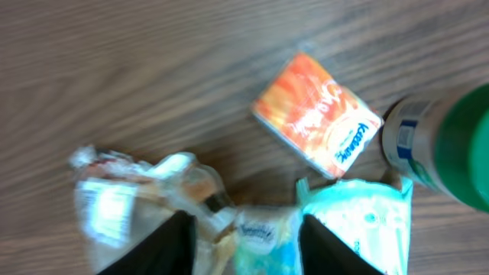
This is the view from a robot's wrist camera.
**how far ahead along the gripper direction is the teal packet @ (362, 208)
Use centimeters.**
6.0 cm.

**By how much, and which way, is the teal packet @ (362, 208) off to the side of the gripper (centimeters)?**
8.1 cm to the right.

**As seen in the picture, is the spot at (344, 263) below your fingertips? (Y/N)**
Y.

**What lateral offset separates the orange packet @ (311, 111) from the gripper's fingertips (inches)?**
1.7 in to the right.

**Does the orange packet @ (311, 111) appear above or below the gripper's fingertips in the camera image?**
Above.

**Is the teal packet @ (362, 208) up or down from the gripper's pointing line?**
Down.

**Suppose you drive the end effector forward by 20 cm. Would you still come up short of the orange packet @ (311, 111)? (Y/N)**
N.

